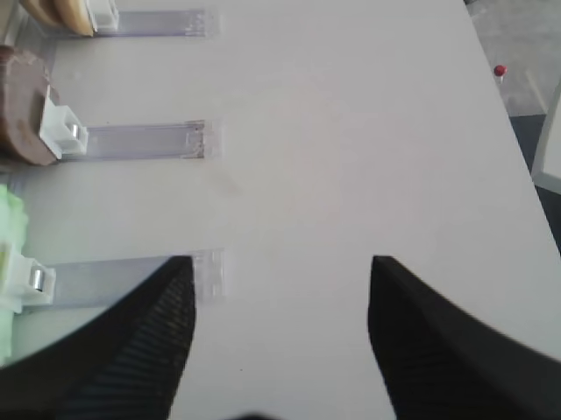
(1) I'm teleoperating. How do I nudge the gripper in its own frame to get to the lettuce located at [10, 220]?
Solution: left 18.2cm / down 5.4cm / forward 16.2cm
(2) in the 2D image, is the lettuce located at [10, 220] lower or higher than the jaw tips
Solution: higher
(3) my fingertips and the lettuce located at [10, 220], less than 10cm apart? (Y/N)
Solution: N
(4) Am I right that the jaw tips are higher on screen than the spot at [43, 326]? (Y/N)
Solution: Y
